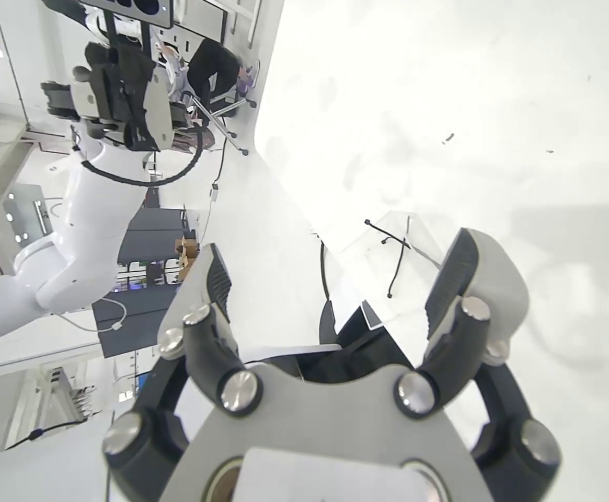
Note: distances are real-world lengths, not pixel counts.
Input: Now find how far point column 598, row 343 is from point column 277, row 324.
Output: 213.0 centimetres
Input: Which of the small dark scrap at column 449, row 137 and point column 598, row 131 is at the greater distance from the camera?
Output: The small dark scrap at column 449, row 137
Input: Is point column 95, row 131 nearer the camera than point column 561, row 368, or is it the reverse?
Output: Point column 561, row 368
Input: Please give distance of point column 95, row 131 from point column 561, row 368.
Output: 36.9 centimetres
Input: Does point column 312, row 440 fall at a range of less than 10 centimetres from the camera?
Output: Yes
